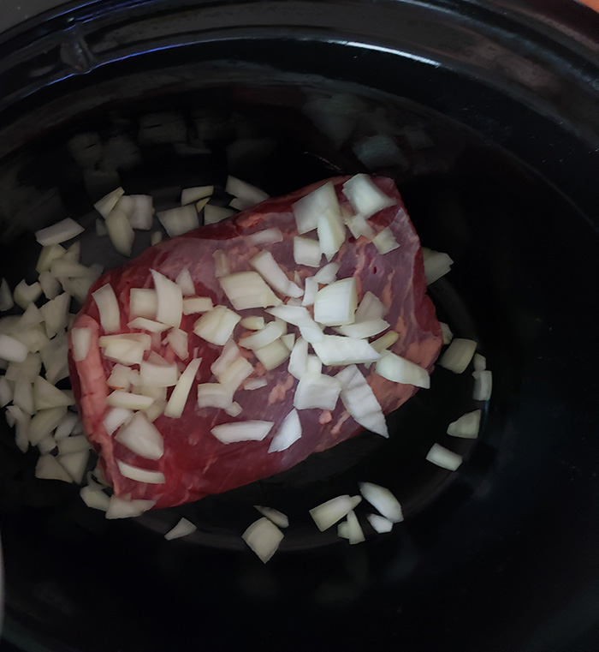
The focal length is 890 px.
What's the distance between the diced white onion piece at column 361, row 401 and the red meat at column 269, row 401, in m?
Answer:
Roughly 0.04 metres.
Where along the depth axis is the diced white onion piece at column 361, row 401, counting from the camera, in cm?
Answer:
Maybe 38 centimetres.
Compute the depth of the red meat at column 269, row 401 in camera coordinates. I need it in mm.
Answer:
About 373 millimetres.
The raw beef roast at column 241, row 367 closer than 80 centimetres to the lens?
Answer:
yes
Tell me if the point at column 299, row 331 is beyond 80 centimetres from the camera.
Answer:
no
